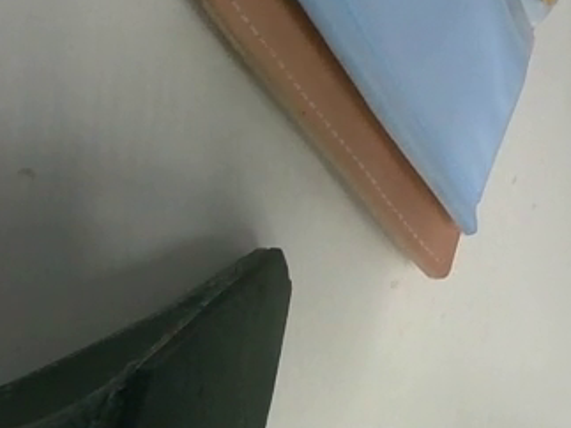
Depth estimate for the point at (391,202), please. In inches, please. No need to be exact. Approx. 7 inches
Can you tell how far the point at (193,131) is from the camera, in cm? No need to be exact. Approx. 14 centimeters
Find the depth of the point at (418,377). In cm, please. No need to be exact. Approx. 21 centimeters
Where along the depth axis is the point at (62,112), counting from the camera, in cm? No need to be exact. Approx. 12 centimeters
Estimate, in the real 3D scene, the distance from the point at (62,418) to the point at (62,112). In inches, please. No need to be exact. Approx. 2 inches
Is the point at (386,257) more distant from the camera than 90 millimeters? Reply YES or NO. YES
